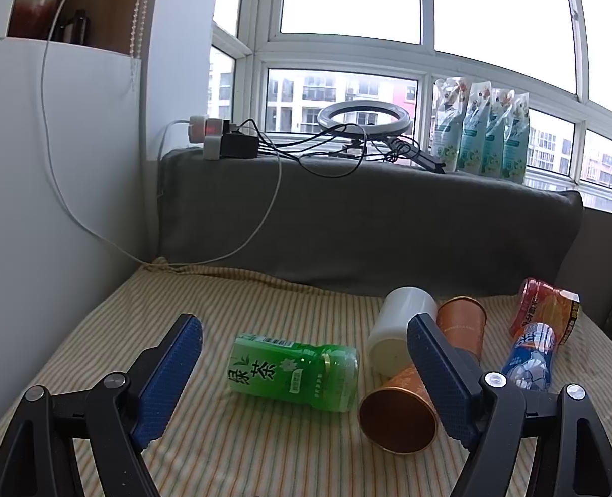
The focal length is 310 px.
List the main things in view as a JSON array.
["green bottle", "white cup", "copper-coloured cups", "red can", "blue can", "ring light", "cables", "hanging packets", "window", "striped cloth", "gripper fingers"]
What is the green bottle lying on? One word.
Cloth
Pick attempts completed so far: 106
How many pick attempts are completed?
106 pick attempts
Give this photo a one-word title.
Gripper
Given 20 inches, is the orange paper cup near [397, 413] nearer the camera than that?
yep
Estimate how far from the lens the white cup near [399, 327] is. Answer in inches. Number only.
11.7
